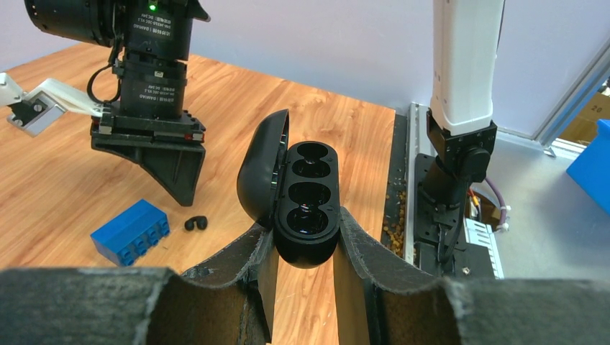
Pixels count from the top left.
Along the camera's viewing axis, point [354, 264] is 8 centimeters out.
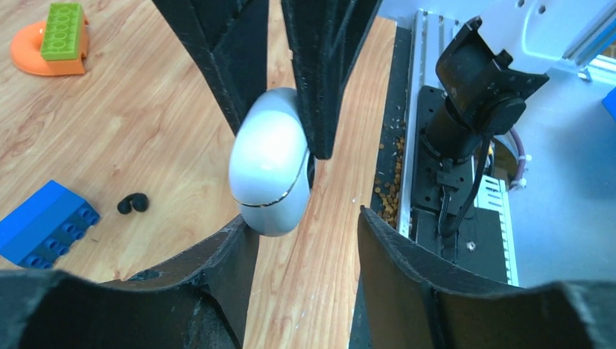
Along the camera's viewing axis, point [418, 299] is 7 centimeters out.
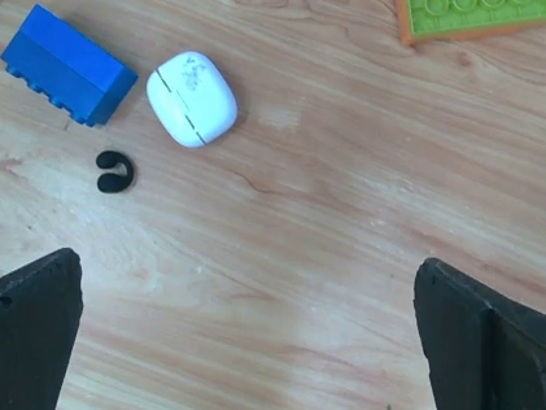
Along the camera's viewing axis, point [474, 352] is 10 centimeters out.
